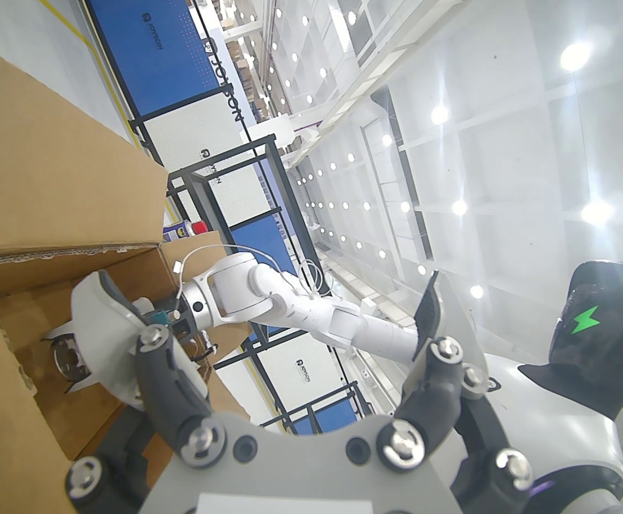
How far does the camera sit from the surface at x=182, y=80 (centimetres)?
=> Around 259.8 centimetres.
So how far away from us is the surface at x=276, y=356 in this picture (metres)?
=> It's 3.172 metres away.
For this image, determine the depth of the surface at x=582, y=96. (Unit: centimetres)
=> Roughly 315.1 centimetres.
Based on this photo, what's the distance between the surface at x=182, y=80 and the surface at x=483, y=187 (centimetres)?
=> Roughly 513.1 centimetres in a straight line.
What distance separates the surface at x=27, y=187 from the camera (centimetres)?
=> 16.2 centimetres from the camera.
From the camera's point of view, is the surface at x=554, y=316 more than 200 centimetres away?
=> yes
